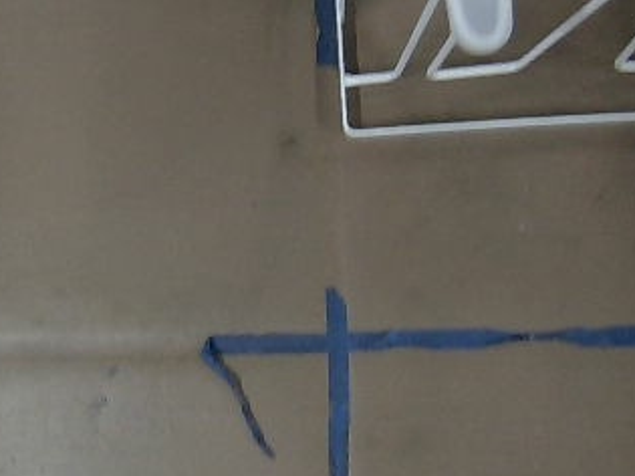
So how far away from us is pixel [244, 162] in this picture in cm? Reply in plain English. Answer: It's roughly 45.5 cm from the lens.
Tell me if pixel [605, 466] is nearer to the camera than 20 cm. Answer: No.
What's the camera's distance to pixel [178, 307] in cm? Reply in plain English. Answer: That's 45.3 cm.
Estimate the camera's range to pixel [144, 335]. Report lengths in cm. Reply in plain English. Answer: The depth is 45.2 cm.
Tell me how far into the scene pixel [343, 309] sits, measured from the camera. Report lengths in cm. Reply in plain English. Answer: That's 45.2 cm.
